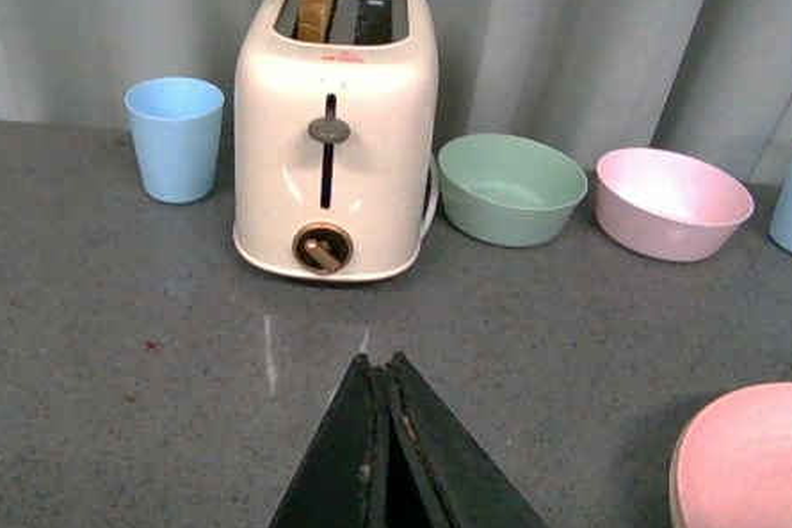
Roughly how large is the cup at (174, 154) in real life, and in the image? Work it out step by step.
True span ≈ 10.7 cm
Opposite edges: (174, 77), (174, 201)
Span in the image = 201 - 77 = 124 px
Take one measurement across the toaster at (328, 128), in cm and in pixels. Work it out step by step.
True span ≈ 12.2 cm
Opposite edges: (235, 128), (431, 128)
Span in the image = 431 - 235 = 196 px
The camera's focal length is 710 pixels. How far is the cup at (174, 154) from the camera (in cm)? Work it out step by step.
Depth = focal length * true span / span in the image = 710 * 10.7 / 124 = 61.3 cm
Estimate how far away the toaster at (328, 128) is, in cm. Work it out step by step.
Depth = focal length * true span / span in the image = 710 * 12.2 / 196 = 44.2 cm
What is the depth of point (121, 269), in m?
0.516
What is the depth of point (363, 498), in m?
0.070
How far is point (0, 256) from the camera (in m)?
0.523
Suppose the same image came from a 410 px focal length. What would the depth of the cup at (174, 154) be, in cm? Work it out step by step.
Depth = focal length * true span / span in the image = 410 * 10.7 / 124 = 35.4 cm
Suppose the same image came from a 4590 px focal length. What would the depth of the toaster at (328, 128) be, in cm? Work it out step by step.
Depth = focal length * true span / span in the image = 4590 * 12.2 / 196 = 285.7 cm
